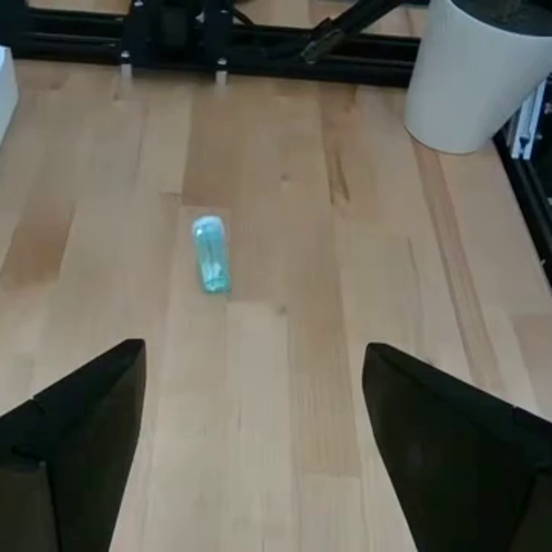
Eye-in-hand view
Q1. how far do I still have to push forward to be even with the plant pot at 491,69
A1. ~37.3 centimeters

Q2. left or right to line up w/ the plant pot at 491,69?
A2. Right

